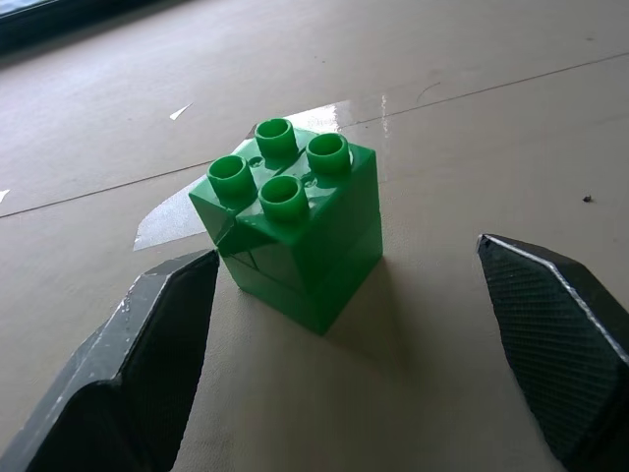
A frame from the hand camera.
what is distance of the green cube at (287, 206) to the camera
Roughly 7.6 cm from the viewpoint.
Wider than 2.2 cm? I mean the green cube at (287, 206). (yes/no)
Yes.
